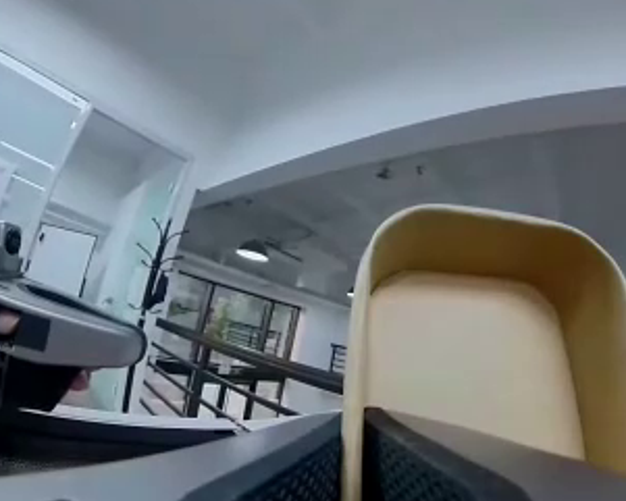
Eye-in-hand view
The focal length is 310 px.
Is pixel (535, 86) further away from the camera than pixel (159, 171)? nope
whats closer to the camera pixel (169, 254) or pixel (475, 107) pixel (475, 107)
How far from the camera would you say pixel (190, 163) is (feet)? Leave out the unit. 8.3
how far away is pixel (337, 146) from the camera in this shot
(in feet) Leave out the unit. 5.2
